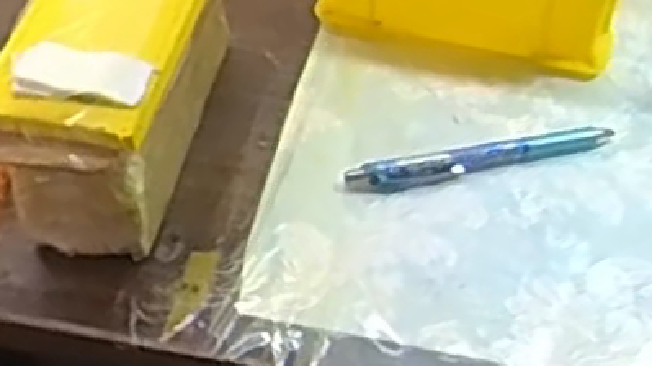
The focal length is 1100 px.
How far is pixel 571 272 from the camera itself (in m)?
0.522

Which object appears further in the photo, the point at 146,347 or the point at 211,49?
the point at 211,49

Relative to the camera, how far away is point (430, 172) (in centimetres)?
56.2

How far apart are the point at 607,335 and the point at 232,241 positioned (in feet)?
0.605

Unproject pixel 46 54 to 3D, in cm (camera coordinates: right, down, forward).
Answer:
(-12.8, -5.9, 50.3)

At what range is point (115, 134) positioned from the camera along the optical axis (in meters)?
0.480

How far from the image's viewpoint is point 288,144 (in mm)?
587

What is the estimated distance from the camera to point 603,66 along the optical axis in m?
0.611

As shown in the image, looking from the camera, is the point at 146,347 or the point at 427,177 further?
the point at 427,177

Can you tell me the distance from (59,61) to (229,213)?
116 mm

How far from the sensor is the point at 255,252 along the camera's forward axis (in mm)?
542

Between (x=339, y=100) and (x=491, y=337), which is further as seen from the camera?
(x=339, y=100)

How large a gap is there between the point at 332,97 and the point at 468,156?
8.8 cm

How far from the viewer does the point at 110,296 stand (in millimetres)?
525

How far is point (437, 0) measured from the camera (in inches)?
23.80

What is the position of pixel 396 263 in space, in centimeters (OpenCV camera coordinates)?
(3.4, 3.9, 53.4)

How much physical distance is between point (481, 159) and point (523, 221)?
0.041m

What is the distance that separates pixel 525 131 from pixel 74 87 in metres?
0.238

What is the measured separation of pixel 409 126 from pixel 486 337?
13.7 cm

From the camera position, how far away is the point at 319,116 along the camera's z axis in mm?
597

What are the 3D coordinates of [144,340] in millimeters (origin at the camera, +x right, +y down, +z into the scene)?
(-84, 73, 511)
